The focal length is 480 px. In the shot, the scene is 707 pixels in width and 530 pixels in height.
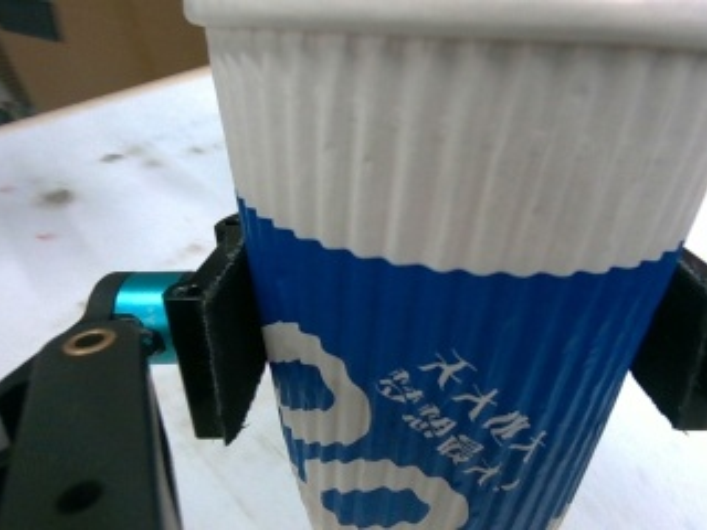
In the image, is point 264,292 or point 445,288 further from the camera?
point 264,292

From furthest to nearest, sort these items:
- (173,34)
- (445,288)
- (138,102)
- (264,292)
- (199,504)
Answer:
(173,34) → (138,102) → (199,504) → (264,292) → (445,288)

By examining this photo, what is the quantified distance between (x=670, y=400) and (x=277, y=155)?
7.8cm

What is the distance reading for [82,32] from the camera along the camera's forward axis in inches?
65.58

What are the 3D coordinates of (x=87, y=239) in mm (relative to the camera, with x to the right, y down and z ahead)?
(-178, -17, 340)

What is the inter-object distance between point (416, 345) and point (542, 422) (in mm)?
24

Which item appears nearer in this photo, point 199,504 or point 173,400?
point 199,504

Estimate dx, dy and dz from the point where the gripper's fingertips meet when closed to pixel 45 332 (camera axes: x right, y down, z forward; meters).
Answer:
(-0.184, 0.030, 0.162)

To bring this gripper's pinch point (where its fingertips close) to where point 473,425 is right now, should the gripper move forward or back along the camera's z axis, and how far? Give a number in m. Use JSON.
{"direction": "back", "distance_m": 0.041}

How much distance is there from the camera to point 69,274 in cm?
31.1

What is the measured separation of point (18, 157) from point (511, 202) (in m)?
0.516

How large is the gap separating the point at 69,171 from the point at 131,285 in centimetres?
39.7

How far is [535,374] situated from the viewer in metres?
0.065

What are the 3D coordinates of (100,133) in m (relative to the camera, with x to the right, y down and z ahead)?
(-0.241, -0.127, 0.483)

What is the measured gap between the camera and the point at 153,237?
0.335 meters

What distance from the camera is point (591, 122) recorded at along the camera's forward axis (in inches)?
1.87

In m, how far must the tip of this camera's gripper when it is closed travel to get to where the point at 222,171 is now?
0.325

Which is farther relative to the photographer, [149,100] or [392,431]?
[149,100]

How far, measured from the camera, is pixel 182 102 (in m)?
0.530

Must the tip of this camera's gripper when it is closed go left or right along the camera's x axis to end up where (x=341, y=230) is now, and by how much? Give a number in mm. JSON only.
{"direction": "left", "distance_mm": 21}

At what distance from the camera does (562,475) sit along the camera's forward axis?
8.0cm

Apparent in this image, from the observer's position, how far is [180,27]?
180.5 centimetres

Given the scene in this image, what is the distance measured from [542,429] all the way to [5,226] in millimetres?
405

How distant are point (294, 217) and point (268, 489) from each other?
0.159m

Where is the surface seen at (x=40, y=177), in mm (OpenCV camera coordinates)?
(-256, -72, 419)

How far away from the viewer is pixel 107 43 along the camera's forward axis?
1.714m

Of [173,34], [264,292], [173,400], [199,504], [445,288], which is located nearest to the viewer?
[445,288]
